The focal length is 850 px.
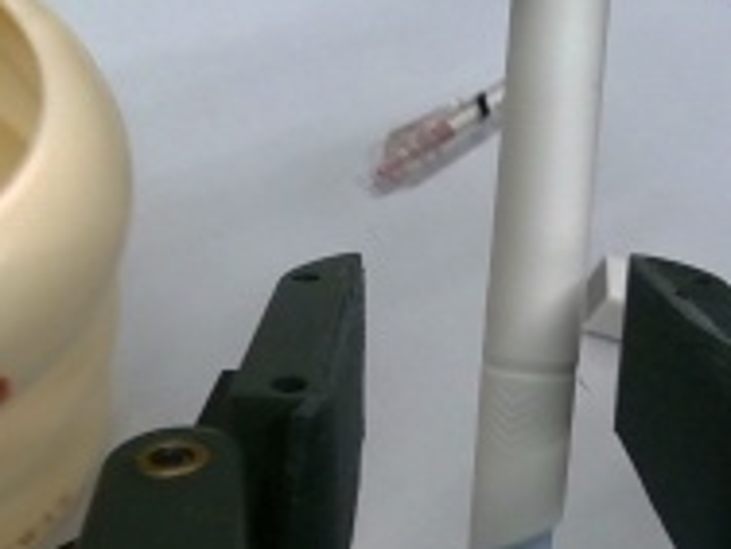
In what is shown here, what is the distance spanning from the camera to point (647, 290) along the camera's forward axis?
0.097m

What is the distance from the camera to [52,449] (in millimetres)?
157

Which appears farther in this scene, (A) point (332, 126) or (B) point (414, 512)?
(A) point (332, 126)

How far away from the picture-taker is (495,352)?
0.368ft

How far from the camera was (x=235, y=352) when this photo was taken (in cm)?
22.9

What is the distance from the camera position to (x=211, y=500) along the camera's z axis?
0.065 metres

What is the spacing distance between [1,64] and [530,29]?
101 millimetres

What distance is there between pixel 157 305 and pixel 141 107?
75mm

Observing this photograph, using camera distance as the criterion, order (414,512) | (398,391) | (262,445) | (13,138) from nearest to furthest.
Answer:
(262,445), (13,138), (414,512), (398,391)

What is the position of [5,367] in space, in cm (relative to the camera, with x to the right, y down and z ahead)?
(-4.8, 1.3, 11.7)

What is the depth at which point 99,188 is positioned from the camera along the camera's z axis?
0.428 feet

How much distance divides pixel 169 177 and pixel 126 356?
63 mm

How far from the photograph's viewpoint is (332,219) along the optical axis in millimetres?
268

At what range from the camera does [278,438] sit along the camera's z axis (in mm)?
74

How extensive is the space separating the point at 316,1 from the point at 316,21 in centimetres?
1.1

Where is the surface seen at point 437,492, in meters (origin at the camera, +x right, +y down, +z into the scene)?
(0.019, 0.058, 0.221)

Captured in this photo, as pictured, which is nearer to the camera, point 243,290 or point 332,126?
point 243,290

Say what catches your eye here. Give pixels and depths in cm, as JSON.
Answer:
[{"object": "pen", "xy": [550, 146], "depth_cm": 10.6}]
